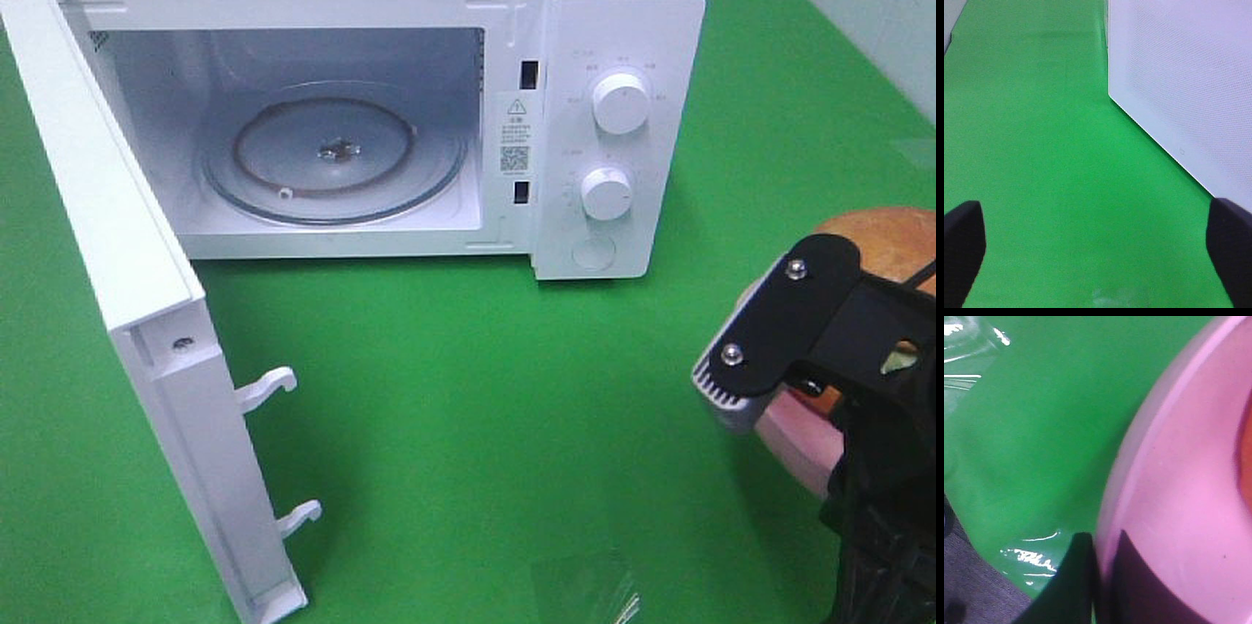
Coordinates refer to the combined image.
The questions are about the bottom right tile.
How much depth separates the point at <1230, 479> from the point at <978, 411>? Roughly is fine. Spell it out.
Three inches

Find which of the point at <1181, 415> and the point at <1026, 421> lies farther from the camera.
The point at <1026, 421>

Let me know the depth of the point at <1082, 602>. Roughly is fine. Spell it out.
Three inches

Which is the more distant of the point at <1114, 412> and the point at <1161, 456>?
The point at <1114, 412>

What's the distance between the point at <1026, 421> and the point at <1082, 602>? Roughly is fine. Spell it out.
Six inches

